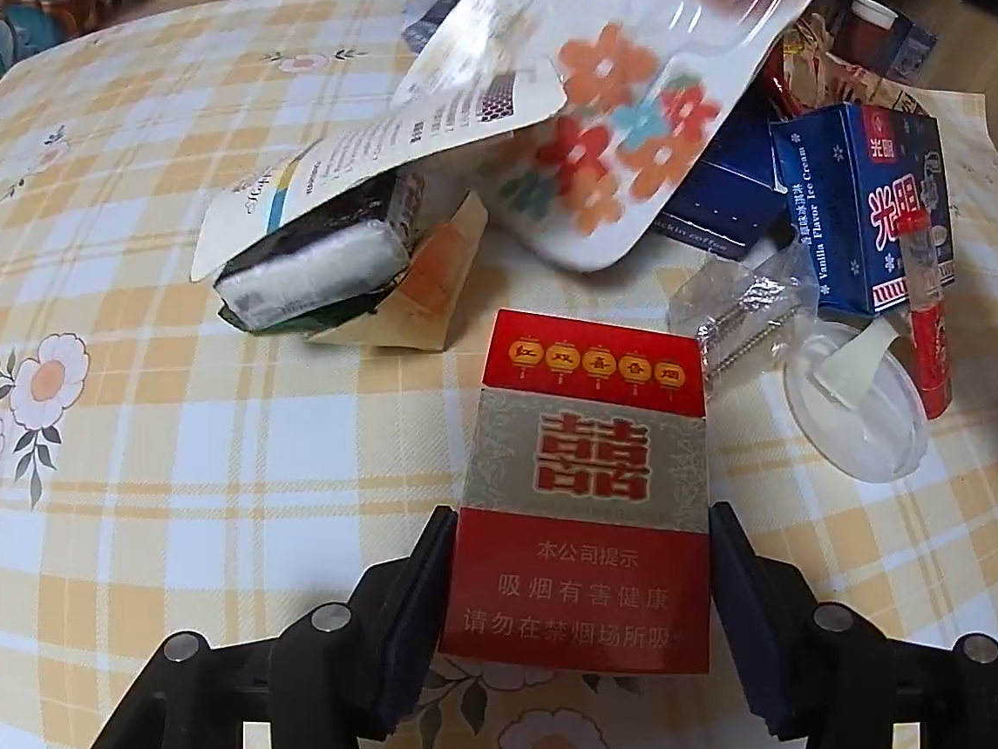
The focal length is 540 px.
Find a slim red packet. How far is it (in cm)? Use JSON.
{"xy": [580, 565], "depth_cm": 10.5}
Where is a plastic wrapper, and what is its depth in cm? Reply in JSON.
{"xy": [744, 317], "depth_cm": 16.1}
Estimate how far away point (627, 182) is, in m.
0.167
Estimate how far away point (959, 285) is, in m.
0.264
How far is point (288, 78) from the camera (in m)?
0.231
